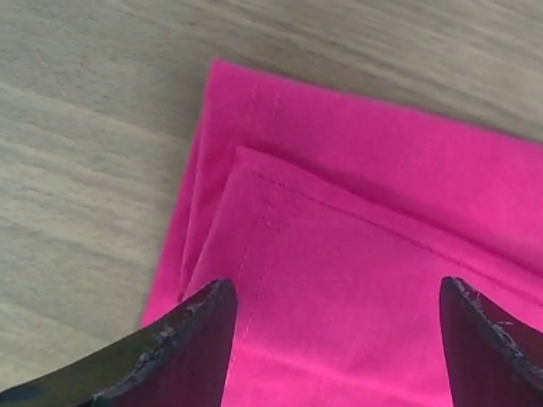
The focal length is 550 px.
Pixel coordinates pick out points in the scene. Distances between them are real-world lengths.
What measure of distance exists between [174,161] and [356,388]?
3.65 inches

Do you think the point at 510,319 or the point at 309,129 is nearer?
the point at 510,319

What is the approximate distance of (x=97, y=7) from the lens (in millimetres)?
167

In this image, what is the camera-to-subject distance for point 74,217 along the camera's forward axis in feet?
0.590

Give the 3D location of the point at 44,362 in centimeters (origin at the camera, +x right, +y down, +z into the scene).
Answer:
(-7.5, 5.3, 19.0)

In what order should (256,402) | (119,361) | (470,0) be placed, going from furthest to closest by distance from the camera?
(256,402) → (470,0) → (119,361)

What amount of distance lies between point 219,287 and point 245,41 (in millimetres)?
74

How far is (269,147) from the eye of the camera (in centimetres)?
16.5

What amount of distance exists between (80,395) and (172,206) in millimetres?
103

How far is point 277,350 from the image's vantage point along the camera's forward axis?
17.4 cm

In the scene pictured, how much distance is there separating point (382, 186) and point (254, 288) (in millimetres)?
51

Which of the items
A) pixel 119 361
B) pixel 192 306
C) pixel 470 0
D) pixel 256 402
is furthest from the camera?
pixel 256 402

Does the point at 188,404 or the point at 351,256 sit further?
the point at 351,256

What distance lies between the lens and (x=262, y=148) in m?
0.165

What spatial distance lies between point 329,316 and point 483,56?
0.092m

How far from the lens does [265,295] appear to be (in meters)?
0.171

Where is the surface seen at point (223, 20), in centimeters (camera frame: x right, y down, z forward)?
(-1.4, -5.4, 16.4)

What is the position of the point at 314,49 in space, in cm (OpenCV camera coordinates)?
(1.3, -4.6, 16.3)

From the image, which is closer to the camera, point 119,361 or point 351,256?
point 119,361

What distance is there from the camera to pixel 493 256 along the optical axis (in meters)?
0.163

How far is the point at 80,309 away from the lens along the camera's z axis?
0.608ft

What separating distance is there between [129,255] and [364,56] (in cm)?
9.6

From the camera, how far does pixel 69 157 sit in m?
0.176
